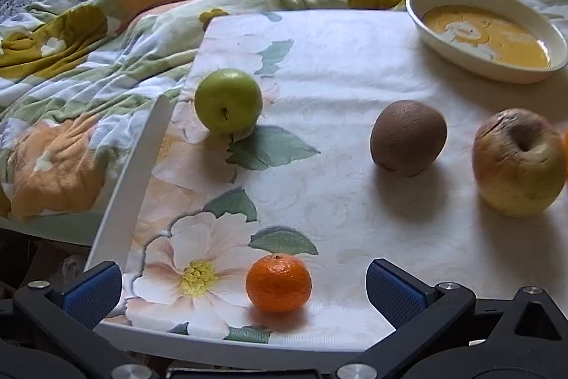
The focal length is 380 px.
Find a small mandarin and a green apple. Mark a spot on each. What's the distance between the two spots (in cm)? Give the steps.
Small mandarin: pixel (279, 283), depth ≈ 19.3 cm
Green apple: pixel (227, 101), depth ≈ 28.2 cm
Gap in the image plane ≈ 11.6 cm
Depth gap = 28.2 - 19.3 = 8.9 cm
Straight-line distance = √(gap in the image plane² + depth gap²) = √(11.6² + 8.9²) = 14.6 cm
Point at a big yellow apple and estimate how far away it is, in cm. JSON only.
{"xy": [520, 161], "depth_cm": 18.6}
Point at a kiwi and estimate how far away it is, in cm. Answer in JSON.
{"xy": [409, 138], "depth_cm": 23.7}
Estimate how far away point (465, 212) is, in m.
0.230
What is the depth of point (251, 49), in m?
0.393
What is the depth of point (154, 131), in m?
0.290
